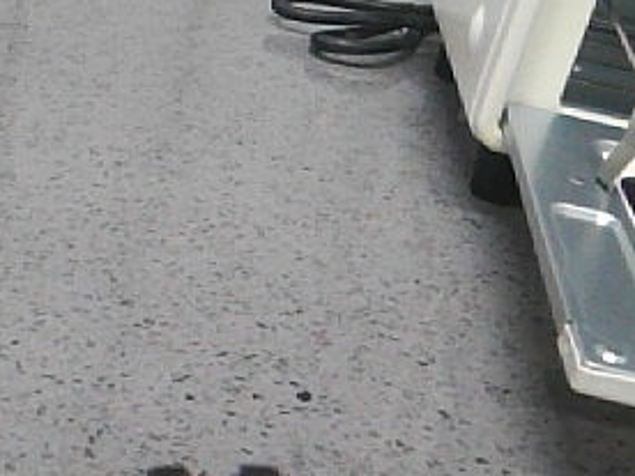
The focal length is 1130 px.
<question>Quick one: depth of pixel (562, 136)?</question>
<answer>37.5 centimetres</answer>
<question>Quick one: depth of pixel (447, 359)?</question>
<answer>31.4 centimetres</answer>
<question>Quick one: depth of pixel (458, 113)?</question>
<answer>50.6 centimetres</answer>
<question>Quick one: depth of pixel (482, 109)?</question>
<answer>39.4 centimetres</answer>
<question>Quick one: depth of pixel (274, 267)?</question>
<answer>33.8 centimetres</answer>
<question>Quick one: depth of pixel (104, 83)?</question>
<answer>44.3 centimetres</answer>
